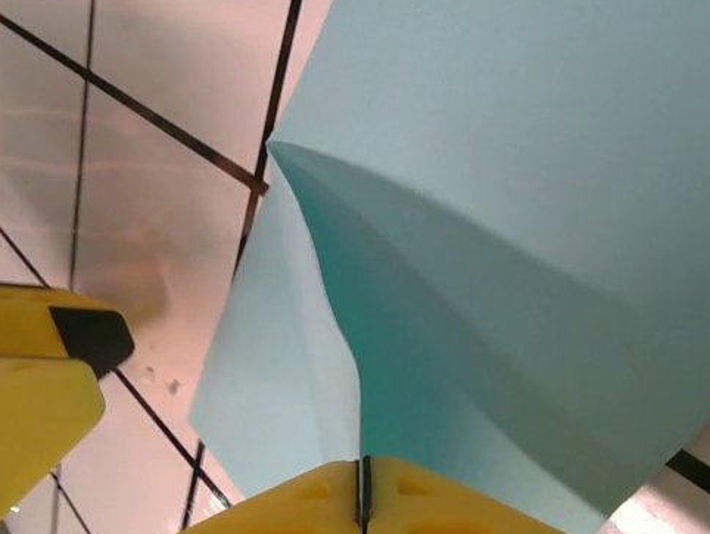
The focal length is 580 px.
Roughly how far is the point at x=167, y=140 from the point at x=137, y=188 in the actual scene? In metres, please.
0.025
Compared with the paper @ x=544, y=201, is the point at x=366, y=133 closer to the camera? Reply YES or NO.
NO
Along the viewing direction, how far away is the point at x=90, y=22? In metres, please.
0.200
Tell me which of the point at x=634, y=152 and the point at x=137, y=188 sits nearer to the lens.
point at x=634, y=152
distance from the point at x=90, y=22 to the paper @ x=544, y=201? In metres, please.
0.175
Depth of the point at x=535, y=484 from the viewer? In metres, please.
0.108
